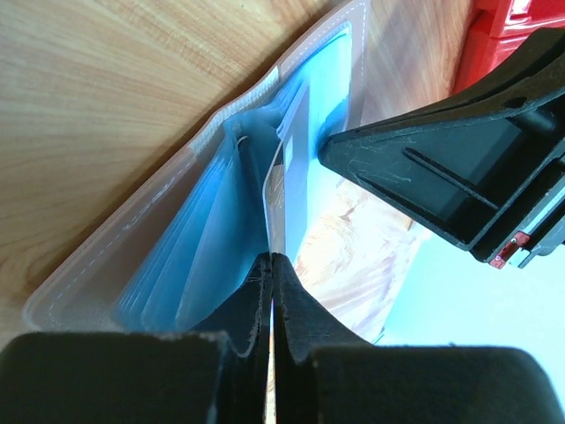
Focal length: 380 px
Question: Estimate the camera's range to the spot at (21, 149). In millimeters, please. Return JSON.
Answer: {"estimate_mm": 75}

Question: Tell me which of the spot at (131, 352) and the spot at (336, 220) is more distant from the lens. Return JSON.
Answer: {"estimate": "spot at (336, 220)"}

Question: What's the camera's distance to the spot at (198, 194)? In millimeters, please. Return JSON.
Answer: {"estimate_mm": 122}

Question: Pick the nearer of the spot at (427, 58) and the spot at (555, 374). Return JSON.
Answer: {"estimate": "spot at (427, 58)"}

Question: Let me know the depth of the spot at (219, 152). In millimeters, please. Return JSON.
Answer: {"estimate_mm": 125}

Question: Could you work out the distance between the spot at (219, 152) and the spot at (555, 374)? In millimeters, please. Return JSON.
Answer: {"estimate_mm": 778}

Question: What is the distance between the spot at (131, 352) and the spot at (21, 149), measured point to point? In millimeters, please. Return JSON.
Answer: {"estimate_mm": 63}

